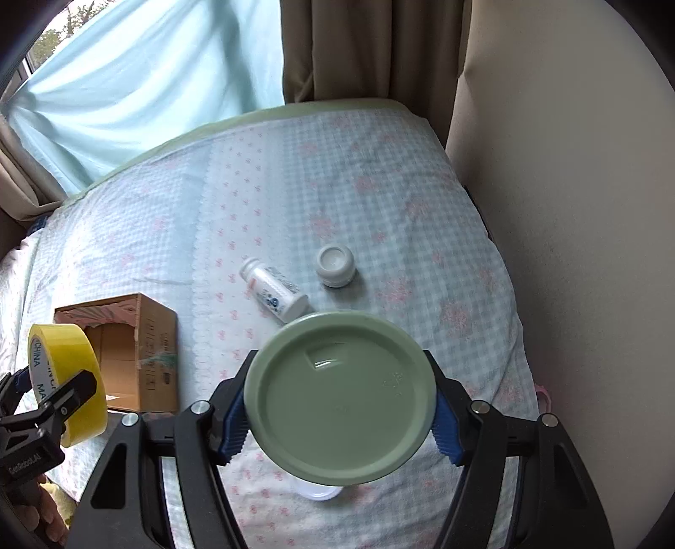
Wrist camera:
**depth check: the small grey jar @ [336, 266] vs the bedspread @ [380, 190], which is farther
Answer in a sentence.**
Of the small grey jar @ [336, 266] and the bedspread @ [380, 190], the one with the larger depth is the bedspread.

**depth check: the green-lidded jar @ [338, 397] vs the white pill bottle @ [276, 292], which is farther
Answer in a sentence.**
Of the green-lidded jar @ [338, 397] and the white pill bottle @ [276, 292], the one with the larger depth is the white pill bottle.

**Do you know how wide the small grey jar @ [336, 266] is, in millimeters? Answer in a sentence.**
From the image, the width of the small grey jar @ [336, 266] is estimated at 52 millimeters.

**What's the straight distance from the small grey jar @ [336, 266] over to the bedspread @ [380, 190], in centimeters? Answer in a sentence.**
In the real scene, the small grey jar @ [336, 266] and the bedspread @ [380, 190] are separated by 18.9 centimeters, point to point.

